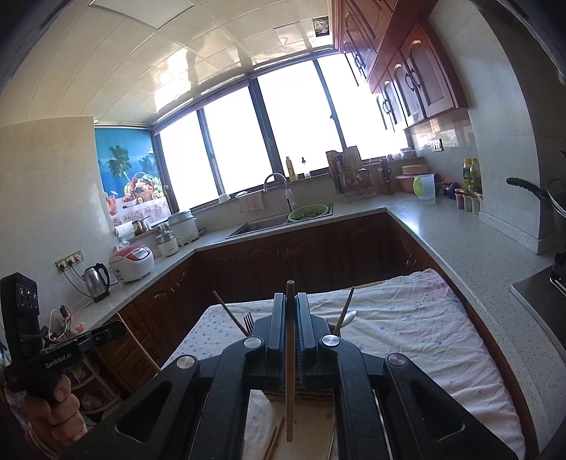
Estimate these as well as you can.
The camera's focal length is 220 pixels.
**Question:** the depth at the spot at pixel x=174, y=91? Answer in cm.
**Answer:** 155.5 centimeters.

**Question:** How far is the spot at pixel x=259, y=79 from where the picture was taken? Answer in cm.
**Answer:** Approximately 172.3 centimeters.

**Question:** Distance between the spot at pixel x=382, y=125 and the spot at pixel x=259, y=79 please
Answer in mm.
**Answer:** My estimate is 1280 millimeters.

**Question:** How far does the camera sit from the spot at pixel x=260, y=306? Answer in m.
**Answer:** Looks like 0.669 meters.

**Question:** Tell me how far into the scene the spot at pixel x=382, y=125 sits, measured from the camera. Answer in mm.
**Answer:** About 1509 millimeters.

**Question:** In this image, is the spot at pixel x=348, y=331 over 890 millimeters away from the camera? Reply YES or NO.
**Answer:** NO

